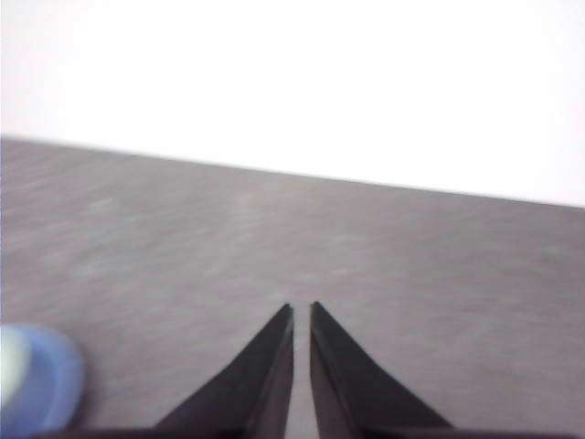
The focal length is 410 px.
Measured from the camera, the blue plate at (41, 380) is 36cm away.
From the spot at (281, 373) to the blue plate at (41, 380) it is 36cm.
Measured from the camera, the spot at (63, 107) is 82cm away.
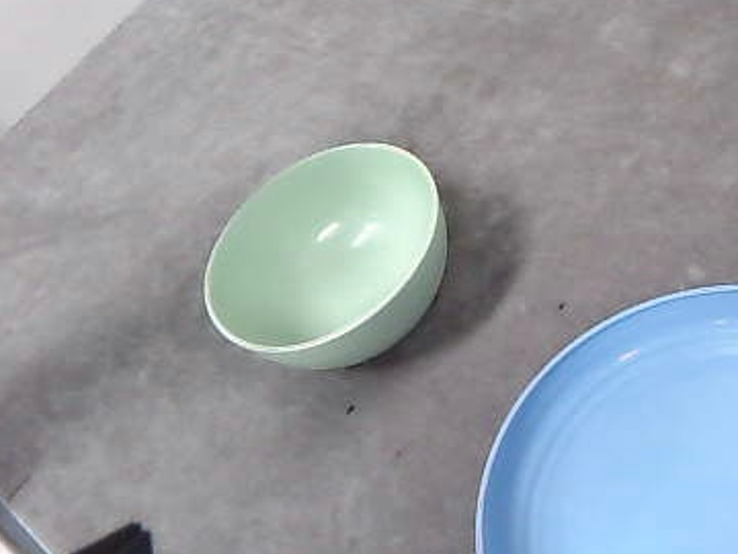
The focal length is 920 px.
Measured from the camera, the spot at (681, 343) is 40cm away.
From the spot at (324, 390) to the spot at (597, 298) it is 15cm.
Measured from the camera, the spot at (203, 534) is 47cm away.
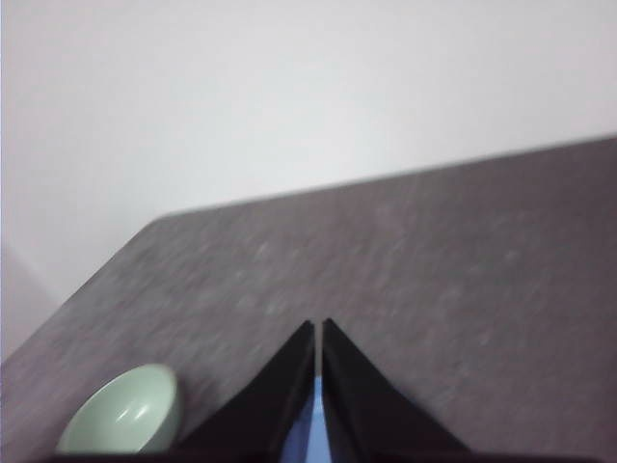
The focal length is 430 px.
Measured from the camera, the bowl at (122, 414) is 54cm away.
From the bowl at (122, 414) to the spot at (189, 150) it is 57cm.
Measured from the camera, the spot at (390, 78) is 72cm away.
